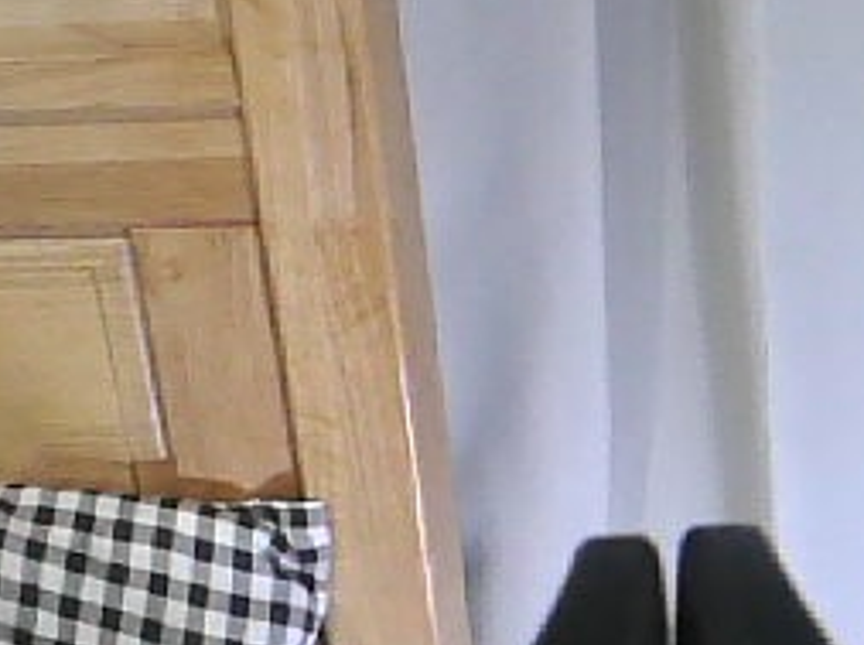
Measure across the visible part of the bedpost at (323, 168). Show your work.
Physical size ≈ 7.1 cm
Opposite edges: (254, 177), (410, 157)
Size in pixels = sqrt((410 - 254)^2 + (177 - 157)^2) = 157 px
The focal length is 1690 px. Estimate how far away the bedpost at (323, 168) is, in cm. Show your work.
Depth = focal length * physical size / size in pixels = 1690 * 7.1 / 157 = 76.4 cm
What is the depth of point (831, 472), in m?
0.866
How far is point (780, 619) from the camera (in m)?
0.101
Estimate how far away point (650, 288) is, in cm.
89.8
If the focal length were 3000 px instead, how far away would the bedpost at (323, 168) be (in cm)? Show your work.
Depth = focal length * physical size / size in pixels = 3000 * 7.1 / 157 = 135.7 cm
